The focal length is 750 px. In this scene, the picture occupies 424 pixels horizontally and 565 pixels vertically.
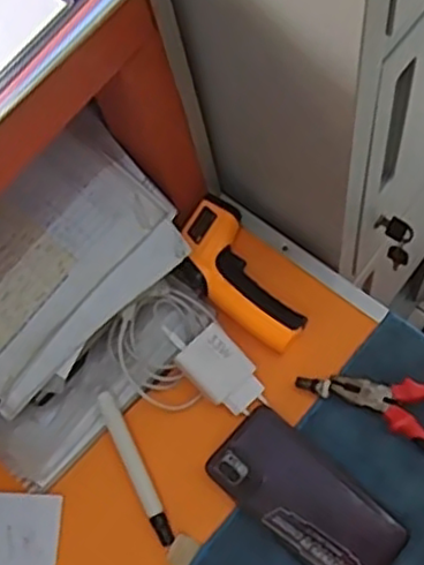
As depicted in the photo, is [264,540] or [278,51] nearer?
[278,51]

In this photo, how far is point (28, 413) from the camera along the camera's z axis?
641mm

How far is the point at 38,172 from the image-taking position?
23.50 inches

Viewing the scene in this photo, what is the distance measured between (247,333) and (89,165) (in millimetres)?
197

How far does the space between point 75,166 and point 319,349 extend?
25.6cm

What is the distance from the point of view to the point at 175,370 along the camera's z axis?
0.660 meters

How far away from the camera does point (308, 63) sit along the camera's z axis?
483 millimetres

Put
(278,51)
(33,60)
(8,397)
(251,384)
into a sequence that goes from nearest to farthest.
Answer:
(33,60)
(278,51)
(8,397)
(251,384)

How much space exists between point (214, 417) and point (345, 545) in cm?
15.1

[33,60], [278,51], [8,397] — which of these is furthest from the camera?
[8,397]

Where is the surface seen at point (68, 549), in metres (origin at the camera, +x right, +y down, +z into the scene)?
(-0.121, 0.224, 0.626)

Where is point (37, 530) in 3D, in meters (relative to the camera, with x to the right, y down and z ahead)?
(-0.148, 0.210, 0.633)

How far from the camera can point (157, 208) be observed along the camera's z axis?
1.998 ft

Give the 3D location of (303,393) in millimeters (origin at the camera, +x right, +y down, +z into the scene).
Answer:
(79, 96, 640)

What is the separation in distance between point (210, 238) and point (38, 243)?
156 mm

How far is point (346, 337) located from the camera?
2.158 feet

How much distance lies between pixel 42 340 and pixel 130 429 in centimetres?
12.3

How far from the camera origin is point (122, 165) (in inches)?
24.42

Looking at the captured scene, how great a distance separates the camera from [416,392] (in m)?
0.619

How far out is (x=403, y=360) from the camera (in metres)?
0.639

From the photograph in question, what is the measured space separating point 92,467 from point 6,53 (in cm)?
35.4

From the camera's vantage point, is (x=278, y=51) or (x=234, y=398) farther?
(x=234, y=398)
